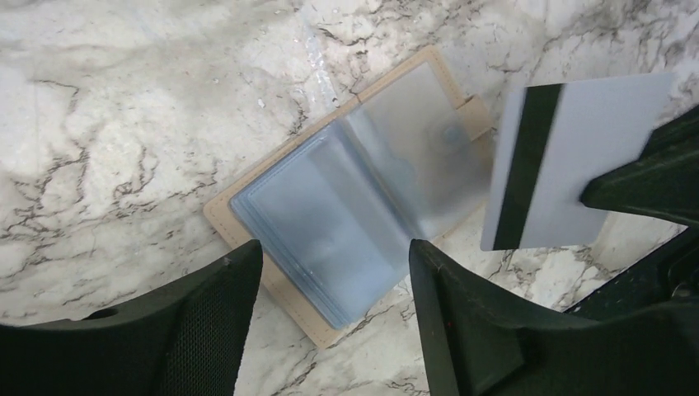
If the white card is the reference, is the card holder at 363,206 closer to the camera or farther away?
Farther.
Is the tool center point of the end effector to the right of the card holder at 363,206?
No.
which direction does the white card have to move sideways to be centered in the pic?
Left.
